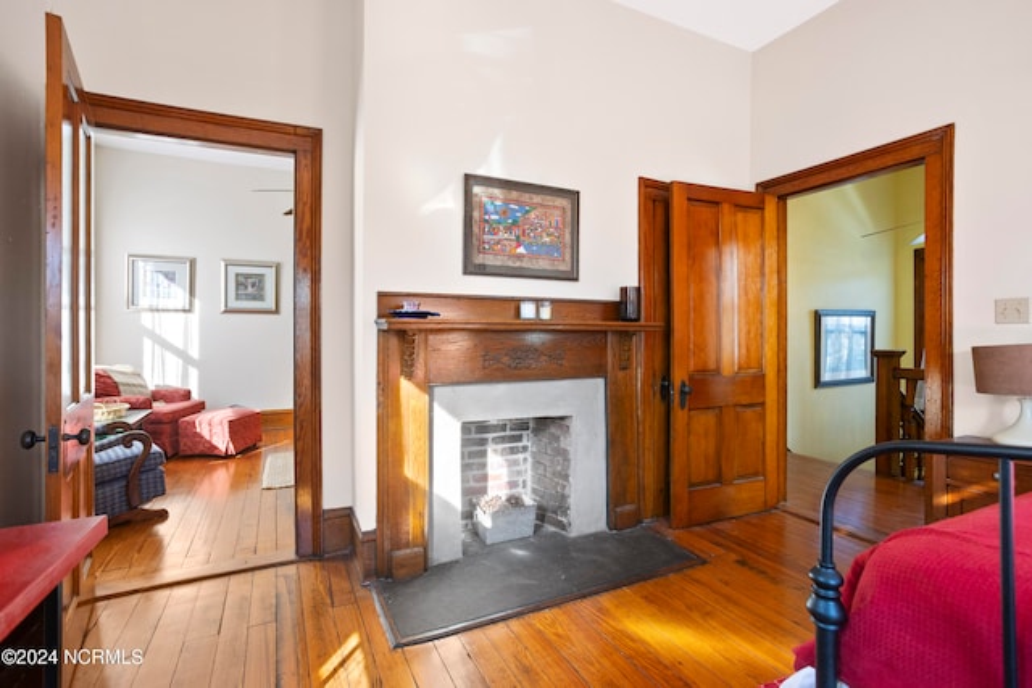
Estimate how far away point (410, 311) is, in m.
2.461
